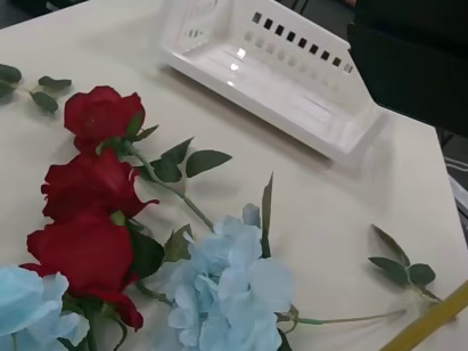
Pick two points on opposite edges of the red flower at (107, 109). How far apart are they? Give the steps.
True size ≈ 7.9 cm
Edge pixels: (70, 130), (137, 94)
Size in the image = sqrt((137 - 70)^2 + (130 - 94)^2) = 76 px
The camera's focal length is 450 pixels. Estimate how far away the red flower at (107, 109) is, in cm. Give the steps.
Distance = focal length * true size / size in the image = 450 * 7.9 / 76 = 46.8 cm
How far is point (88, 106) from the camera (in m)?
0.45
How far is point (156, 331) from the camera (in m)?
0.35
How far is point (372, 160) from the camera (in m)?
0.76
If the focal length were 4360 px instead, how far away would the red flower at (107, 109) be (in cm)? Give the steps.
Distance = focal length * true size / size in the image = 4360 * 7.9 / 76 = 453.2 cm
